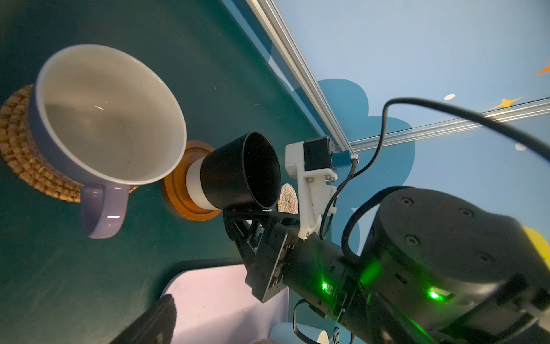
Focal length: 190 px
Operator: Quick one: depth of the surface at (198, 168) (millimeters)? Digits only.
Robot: 241
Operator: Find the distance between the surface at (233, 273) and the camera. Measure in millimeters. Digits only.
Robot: 323
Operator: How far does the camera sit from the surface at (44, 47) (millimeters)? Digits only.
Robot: 166
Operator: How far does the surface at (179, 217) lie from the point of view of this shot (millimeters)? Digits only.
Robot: 254
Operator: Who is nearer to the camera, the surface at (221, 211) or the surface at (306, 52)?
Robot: surface at (221, 211)
